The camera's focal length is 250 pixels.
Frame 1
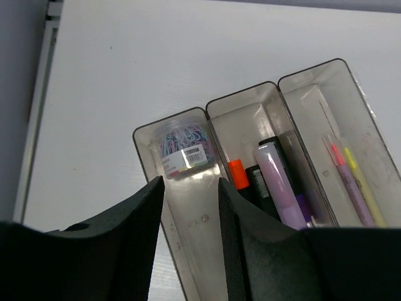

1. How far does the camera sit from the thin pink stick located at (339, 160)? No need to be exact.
30 centimetres.
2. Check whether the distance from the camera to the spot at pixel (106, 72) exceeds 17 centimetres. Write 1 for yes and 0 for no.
1
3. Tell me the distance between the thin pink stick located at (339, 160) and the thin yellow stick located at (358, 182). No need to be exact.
3 centimetres.
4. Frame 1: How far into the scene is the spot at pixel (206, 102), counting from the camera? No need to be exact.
31 centimetres.
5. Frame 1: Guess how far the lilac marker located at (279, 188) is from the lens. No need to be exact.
27 centimetres.
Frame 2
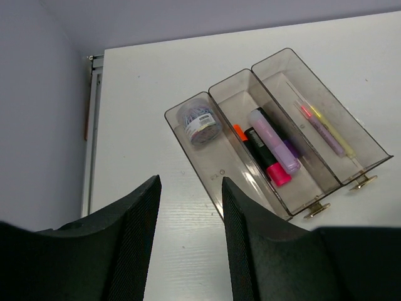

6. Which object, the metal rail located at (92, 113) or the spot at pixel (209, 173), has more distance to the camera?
The metal rail located at (92, 113).
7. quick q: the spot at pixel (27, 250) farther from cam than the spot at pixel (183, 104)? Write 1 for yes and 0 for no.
0
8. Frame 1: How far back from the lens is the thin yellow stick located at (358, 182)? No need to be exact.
29 centimetres.
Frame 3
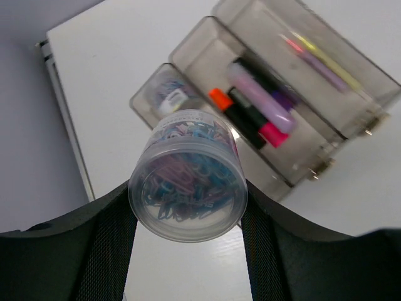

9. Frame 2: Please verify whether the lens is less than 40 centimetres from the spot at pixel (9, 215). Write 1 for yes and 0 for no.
1
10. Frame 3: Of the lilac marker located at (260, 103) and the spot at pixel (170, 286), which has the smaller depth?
The lilac marker located at (260, 103).
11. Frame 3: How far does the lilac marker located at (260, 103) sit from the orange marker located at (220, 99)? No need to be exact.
5 centimetres.
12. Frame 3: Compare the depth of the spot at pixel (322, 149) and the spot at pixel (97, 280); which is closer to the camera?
The spot at pixel (97, 280).
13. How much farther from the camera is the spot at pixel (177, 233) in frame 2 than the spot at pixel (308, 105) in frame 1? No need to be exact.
7 centimetres.
